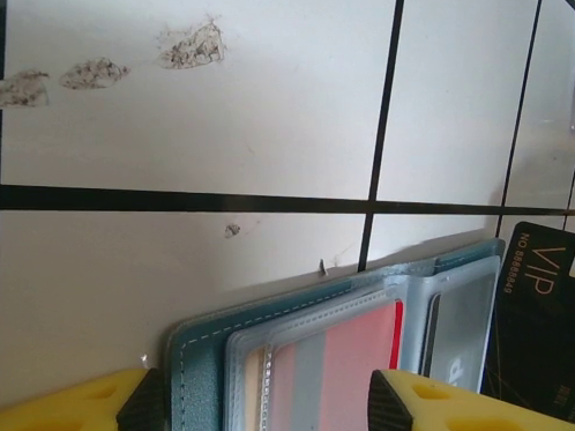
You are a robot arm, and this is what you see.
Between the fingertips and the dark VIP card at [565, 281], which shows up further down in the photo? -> The fingertips are further down in the photo.
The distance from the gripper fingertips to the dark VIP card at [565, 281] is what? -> It measures 14.3 centimeters.
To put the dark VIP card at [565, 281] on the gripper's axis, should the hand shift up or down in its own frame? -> You'd move down.
